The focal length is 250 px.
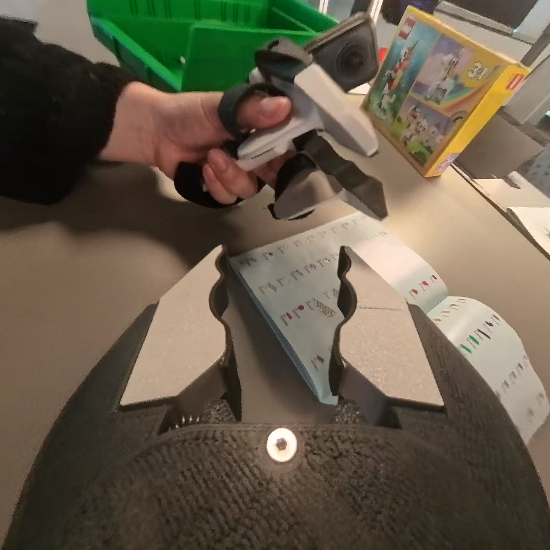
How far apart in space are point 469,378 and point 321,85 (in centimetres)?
13.2

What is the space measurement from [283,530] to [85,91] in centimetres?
26.6

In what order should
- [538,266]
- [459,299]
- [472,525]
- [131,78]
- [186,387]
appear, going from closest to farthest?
[472,525], [186,387], [131,78], [459,299], [538,266]

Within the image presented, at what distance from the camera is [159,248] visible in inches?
8.04

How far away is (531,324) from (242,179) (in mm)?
315

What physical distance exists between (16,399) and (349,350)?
0.171 meters

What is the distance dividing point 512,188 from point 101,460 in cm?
60.9

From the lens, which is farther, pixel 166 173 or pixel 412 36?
pixel 412 36

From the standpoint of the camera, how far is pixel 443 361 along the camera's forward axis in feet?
0.228

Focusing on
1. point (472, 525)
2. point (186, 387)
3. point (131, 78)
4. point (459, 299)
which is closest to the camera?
point (472, 525)

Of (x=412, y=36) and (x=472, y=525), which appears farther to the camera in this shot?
(x=412, y=36)

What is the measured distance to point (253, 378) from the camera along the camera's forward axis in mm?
165

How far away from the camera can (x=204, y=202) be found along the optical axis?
20.5 cm

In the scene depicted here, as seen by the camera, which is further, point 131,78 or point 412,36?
point 412,36

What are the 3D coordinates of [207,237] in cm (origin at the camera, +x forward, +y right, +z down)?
(22.1, -5.9, -3.3)

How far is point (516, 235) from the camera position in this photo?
1.104 ft

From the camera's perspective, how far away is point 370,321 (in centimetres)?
8.3

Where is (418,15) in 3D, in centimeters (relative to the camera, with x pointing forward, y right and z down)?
(33.1, 19.8, -35.7)

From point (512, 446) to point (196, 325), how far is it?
0.278 feet

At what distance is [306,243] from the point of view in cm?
24.1

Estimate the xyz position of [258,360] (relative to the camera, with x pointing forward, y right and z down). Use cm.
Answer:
(17.3, -1.1, 5.7)

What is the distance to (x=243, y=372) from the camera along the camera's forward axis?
6.54 inches

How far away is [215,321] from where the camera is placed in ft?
0.281
